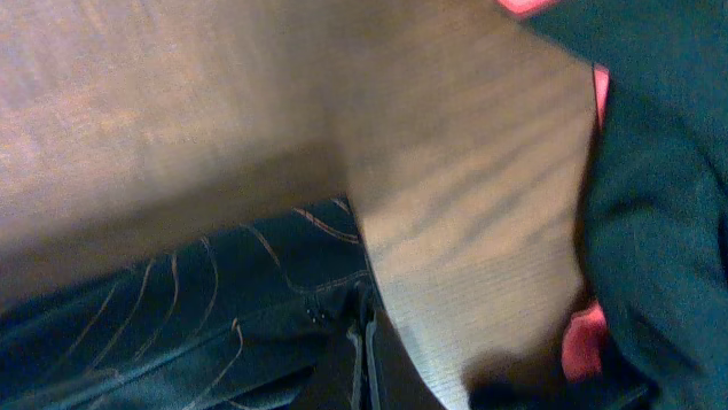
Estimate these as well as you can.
Question: please estimate depth for the point at <341, 133>
Reply in plain English.
Answer: The distance between the camera and the point at <341, 133> comes out to 18.1 centimeters.

Question: please estimate depth for the point at <650, 79>
Reply in plain English.
Answer: The distance between the camera and the point at <650, 79> comes out to 17.8 centimeters.

Question: please estimate depth for the point at <412, 335>
Reply in plain English.
Answer: The distance between the camera and the point at <412, 335> comes out to 19.5 centimeters.

Question: please estimate depth for the point at <23, 47>
Reply in plain English.
Answer: The distance between the camera and the point at <23, 47> comes out to 16.2 centimeters.

Question: please estimate depth for the point at <649, 97>
Reply in plain English.
Answer: The distance between the camera and the point at <649, 97> comes out to 18.2 centimeters.

Question: please estimate depth for the point at <430, 324>
Reply in plain English.
Answer: The distance between the camera and the point at <430, 324> comes out to 19.6 centimeters.

Question: Estimate, in the real 3D scene, the distance from the point at <430, 324> to the point at <23, 47>. Reply in plain English.
Answer: The vector from the point at <430, 324> to the point at <23, 47> has a length of 23.1 centimeters.

